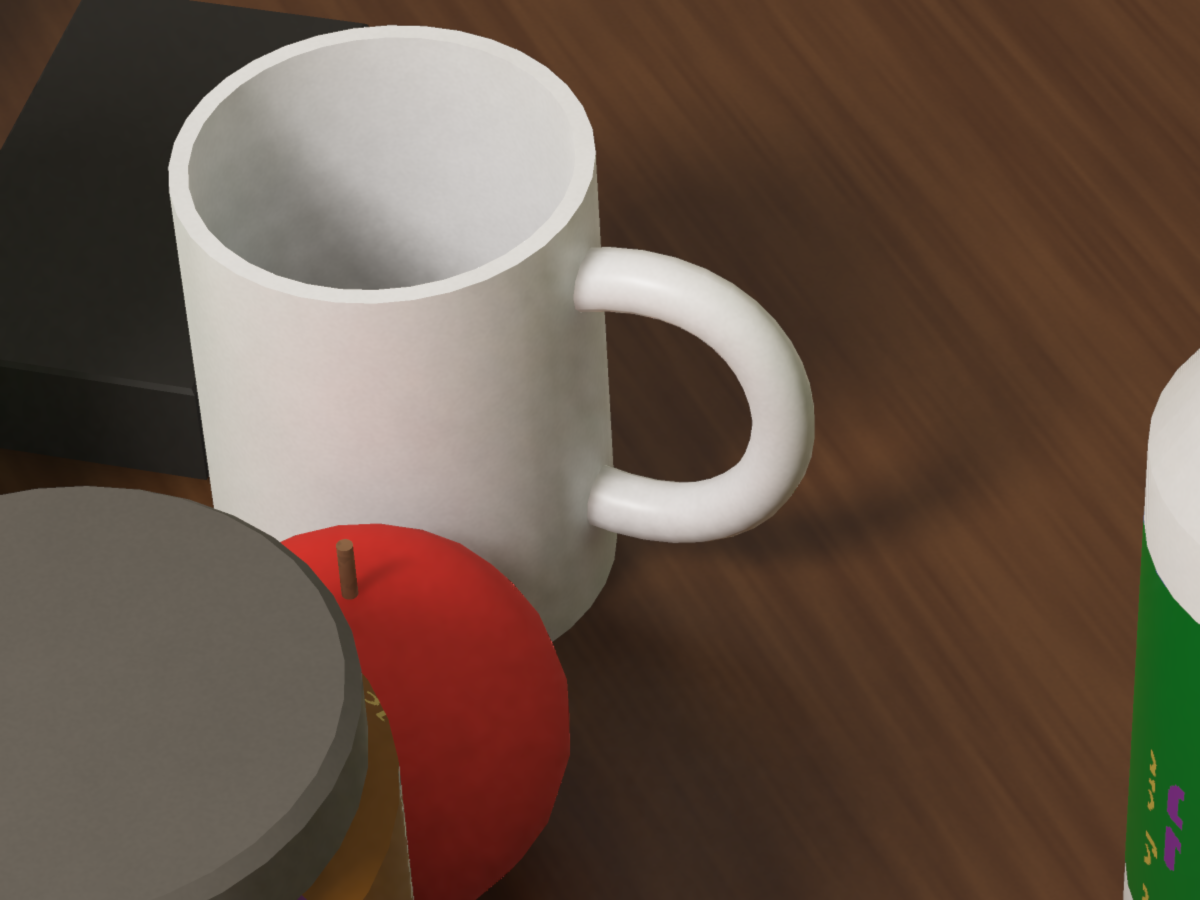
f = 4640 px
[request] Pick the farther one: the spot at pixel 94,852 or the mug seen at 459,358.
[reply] The mug seen at 459,358.
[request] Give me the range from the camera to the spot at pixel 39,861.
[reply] ~56.8 cm.
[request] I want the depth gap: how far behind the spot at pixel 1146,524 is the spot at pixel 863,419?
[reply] ~14.7 cm.
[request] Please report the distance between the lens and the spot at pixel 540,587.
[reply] ~74.6 cm.
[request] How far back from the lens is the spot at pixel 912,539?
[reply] ~77.0 cm.
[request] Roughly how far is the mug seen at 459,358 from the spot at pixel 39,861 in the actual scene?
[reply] ~15.8 cm.
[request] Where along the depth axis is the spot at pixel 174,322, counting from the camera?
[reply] ~78.5 cm.
